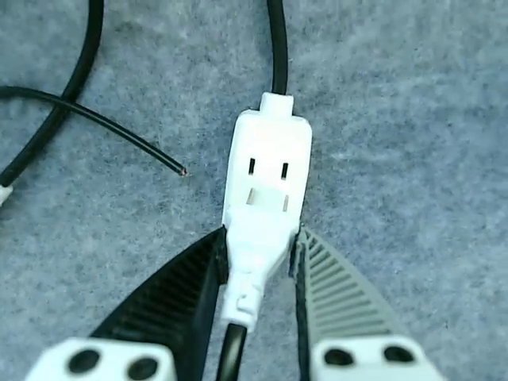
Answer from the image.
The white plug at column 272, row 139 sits 12.5 cm from the camera.
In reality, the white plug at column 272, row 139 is 2.7 cm wide.
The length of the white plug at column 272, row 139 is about 7.8 cm.
